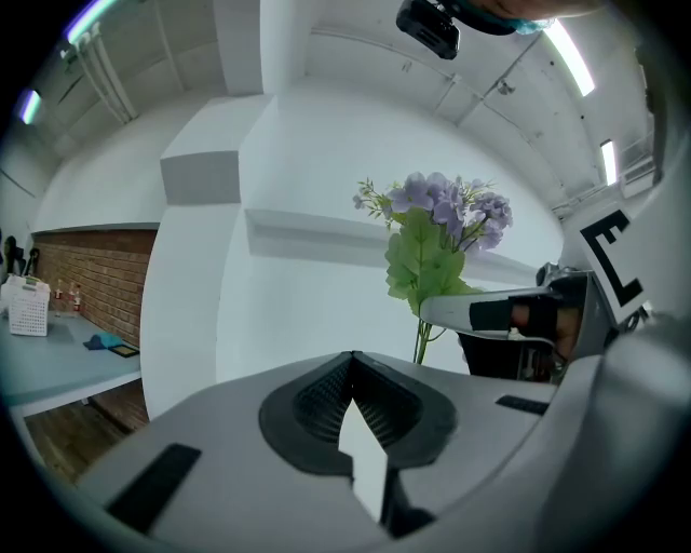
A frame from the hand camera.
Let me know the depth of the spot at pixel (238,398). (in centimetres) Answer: The camera is separated from the spot at pixel (238,398) by 5 centimetres.
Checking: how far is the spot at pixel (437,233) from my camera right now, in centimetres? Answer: The spot at pixel (437,233) lies at roughly 14 centimetres from the camera.
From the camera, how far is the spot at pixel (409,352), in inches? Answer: In camera coordinates, the spot at pixel (409,352) has a depth of 15 inches.
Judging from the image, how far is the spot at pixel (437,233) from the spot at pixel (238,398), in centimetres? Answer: Going straight from the spot at pixel (437,233) to the spot at pixel (238,398) covers 19 centimetres.
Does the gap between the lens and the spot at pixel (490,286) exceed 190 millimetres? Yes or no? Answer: yes
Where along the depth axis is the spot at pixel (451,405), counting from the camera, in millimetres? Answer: From the lens, the spot at pixel (451,405) is about 46 millimetres away.
